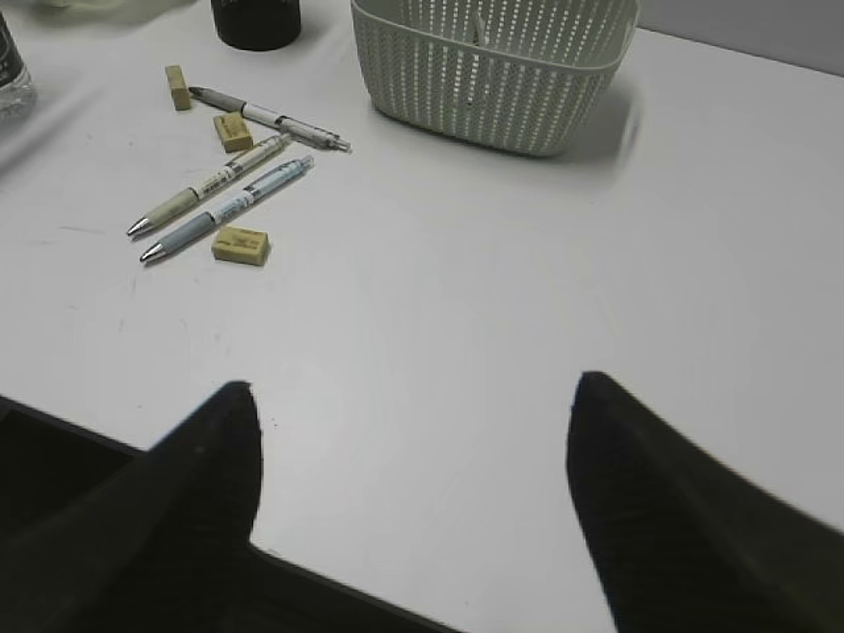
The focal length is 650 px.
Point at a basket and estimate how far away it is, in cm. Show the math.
Location: (496, 73)
Edge pixels: (364, 77), (611, 77)
Size in the image = 611 − 364 = 247 px
Physical size ≈ 18.6 cm
Distance = focal length × physical size ÷ size in the image = 650 × 18.6 ÷ 247 = 48.9 cm
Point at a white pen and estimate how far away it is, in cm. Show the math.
Location: (277, 144)
Edge pixels: (129, 235), (289, 135)
Size in the image = √((289 − 129)² + (235 − 135)²) = 189 px
Physical size ≈ 14.3 cm
Distance = focal length × physical size ÷ size in the image = 650 × 14.3 ÷ 189 = 49.2 cm
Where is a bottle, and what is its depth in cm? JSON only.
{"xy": [19, 95], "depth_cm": 49.7}
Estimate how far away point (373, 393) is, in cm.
37.6
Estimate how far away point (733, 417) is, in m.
0.381
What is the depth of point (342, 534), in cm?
32.7
